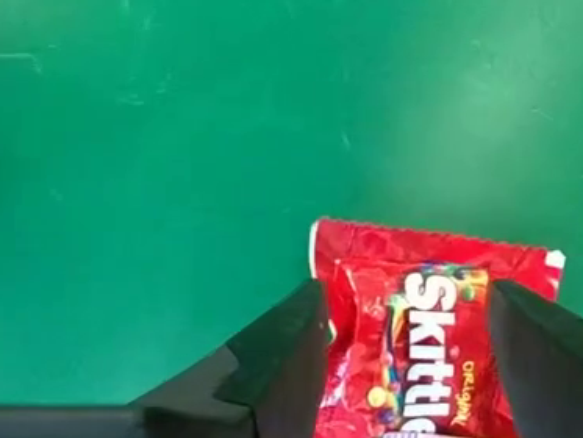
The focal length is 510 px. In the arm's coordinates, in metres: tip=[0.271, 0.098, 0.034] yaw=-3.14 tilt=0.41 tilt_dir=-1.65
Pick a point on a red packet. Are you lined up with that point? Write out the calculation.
Red packet: at (421, 346)
Where the gripper would land: (403, 294)
Offset right in the image: about 0.005 m
Offset up in the image: about -0.014 m
Image right, in the arm's axes = (cos(yaw), sin(yaw)) = (cos(-3.14), sin(-3.14)) = (-1.000, -0.002)
Image up, in the arm's axes = (-sin(yaw), cos(yaw)) = (0.002, -1.000)
Move = offset right * image right + offset up * image up = 0.005 * (-1.000, -0.002) + (-0.014) * (0.002, -1.000) = (-0.005, 0.014) m
Goal = tip + move = (0.271, 0.098) + (-0.005, 0.014) = (0.266, 0.112) m
Distance to move = sqrt((-0.005)^2 + 0.014^2) = 0.015 m
Lined up (within 0.02 m)? 0.015 < 0.02, so yes
